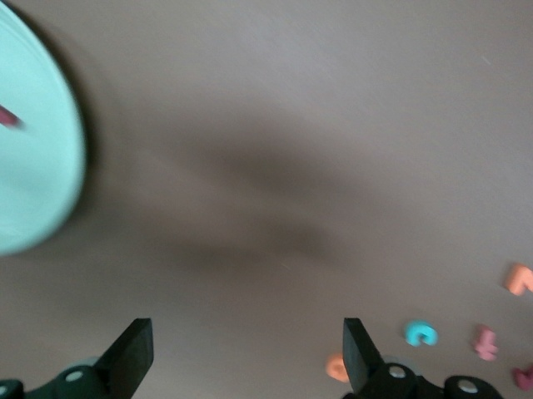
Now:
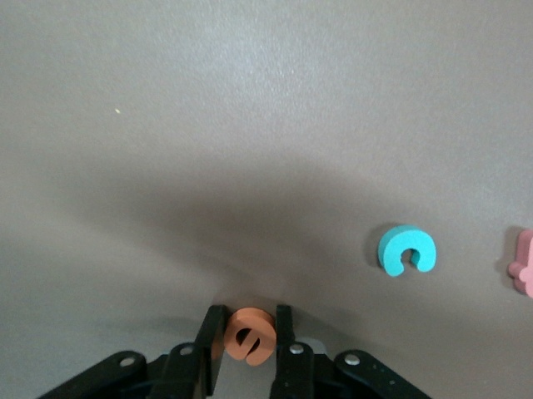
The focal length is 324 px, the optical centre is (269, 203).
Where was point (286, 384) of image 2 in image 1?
on the gripper
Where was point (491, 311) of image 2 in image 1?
[461, 361]
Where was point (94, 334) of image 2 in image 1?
[256, 360]
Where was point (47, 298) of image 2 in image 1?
[236, 343]
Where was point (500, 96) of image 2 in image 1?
[476, 266]
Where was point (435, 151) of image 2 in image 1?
[440, 289]
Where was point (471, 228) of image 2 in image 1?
[454, 323]
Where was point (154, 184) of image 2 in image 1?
[297, 297]
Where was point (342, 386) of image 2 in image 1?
on the gripper
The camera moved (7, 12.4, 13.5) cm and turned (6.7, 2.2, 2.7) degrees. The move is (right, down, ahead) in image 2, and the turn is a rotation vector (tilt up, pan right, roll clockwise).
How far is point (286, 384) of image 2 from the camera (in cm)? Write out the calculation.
Match in image 1: it moves with the camera, so can't triangulate
Depth by eye ≈ 9.1 cm
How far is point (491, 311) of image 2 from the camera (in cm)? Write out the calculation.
Match in image 1: (461, 361)
Lens distortion: small
With the camera's turn undone = (461, 361) rotated by (-6.7, -2.2, -2.7) degrees = (465, 397)
Shift in y = 397 - 311 = 86 px
Pixels from centre = 397 - 203 = 194 px
Depth = (focal length * move down - pixels from centre * move ahead) / shift = (324 * 12.4 - 194 * 13.5) / 86 = (4017.6 - 2619) / 86 = 1398.6 / 86 = 16.3 cm
